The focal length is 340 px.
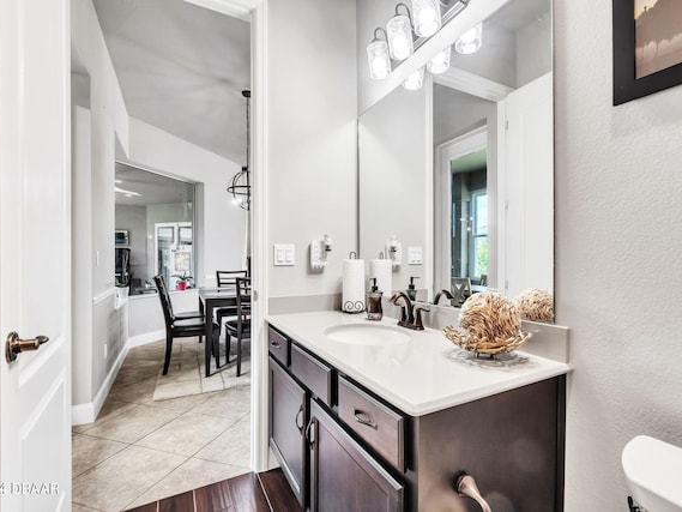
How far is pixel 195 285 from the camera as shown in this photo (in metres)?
5.16

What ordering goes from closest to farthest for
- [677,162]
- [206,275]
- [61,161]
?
[677,162] → [61,161] → [206,275]

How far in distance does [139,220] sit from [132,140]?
103 cm

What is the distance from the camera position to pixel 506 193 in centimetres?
124

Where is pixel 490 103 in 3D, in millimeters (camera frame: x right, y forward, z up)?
(584, 1299, 592)

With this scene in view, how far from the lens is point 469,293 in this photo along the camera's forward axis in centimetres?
140

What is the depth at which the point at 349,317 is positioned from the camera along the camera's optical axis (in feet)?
5.89

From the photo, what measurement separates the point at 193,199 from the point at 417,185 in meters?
4.40

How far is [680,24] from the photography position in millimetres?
783

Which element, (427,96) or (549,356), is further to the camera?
(427,96)

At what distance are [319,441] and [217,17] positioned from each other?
2743 mm

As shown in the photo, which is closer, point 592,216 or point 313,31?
point 592,216

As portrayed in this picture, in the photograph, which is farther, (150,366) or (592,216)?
(150,366)

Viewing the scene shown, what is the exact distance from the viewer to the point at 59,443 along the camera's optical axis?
123cm

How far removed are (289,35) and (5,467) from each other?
6.84 feet

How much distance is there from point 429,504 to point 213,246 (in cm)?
505

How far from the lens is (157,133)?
444 centimetres

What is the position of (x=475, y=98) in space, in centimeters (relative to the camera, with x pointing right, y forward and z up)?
(56, 138, 65)

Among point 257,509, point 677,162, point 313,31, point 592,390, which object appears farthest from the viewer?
point 313,31

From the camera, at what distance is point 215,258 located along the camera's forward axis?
5.28 m

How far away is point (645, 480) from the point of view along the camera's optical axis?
64 cm

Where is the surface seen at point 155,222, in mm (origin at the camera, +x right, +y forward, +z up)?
(-2589, 4736, 465)

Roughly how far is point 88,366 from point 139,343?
2184 mm
